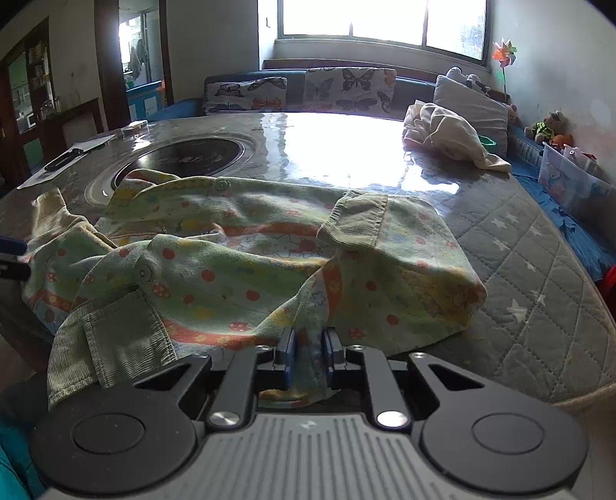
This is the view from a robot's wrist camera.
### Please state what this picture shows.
The picture shows a patterned garment lying on a glossy table in a room, viewed from behind a black gripper.

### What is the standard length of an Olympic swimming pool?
50 metres

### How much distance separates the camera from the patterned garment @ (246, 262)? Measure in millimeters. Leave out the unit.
207

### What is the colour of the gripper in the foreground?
The gripper is black.

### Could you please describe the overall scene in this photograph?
A pale green patterned garment lies spread across a glossy table with a quilted, star-patterned covering, and black gripper jaws are visible in the foreground. Behind the table are cushions beneath a bright window, along with a crumpled pale cloth. A tub of items and some soft toys can be seen on the right.

